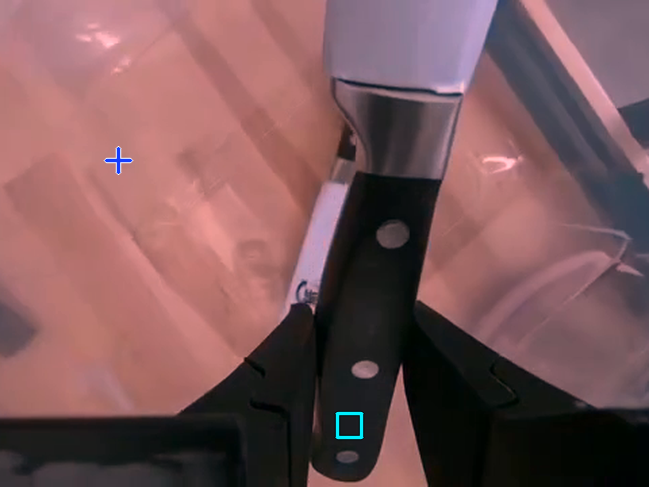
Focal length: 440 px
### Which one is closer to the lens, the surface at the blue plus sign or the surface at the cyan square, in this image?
The surface at the cyan square

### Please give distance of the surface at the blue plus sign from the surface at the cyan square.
~223 millimetres

